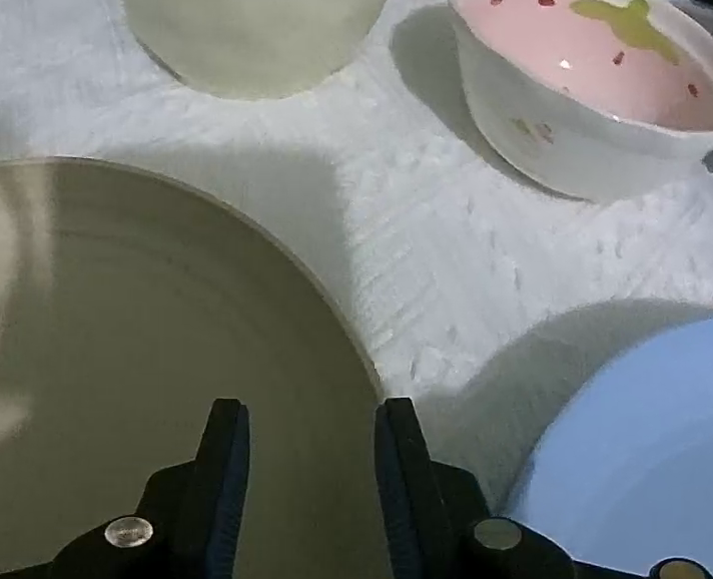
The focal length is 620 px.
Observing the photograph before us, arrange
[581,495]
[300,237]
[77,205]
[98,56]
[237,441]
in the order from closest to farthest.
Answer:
[237,441], [581,495], [77,205], [300,237], [98,56]

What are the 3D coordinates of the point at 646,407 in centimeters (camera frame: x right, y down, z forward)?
(8.0, 3.3, 15.6)

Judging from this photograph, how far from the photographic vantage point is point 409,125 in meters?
0.236

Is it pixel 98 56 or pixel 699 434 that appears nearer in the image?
pixel 699 434

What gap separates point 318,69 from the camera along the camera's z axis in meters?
0.228

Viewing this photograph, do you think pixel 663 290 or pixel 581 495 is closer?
pixel 581 495

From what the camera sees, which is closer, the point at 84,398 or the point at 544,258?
the point at 84,398

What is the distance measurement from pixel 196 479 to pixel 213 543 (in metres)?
0.014

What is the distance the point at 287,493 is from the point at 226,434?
44 millimetres

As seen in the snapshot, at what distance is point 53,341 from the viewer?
0.513ft

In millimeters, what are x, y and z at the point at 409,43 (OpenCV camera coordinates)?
(26, -114, 272)

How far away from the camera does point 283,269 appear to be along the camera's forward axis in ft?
0.518

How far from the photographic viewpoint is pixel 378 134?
23.0 cm

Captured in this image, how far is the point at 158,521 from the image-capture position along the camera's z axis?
81 millimetres

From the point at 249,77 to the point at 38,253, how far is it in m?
0.102

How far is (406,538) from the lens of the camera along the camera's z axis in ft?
0.280

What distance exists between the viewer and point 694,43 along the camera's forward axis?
21.8 cm

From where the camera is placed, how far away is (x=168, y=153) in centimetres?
21.0

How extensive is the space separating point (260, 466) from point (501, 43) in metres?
0.190

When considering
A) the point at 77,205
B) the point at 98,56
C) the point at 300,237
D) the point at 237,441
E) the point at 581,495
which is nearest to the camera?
the point at 237,441

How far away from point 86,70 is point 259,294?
148mm

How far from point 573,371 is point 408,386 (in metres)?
0.052

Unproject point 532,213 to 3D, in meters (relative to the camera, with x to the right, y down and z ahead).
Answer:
(0.064, -0.027, 0.216)
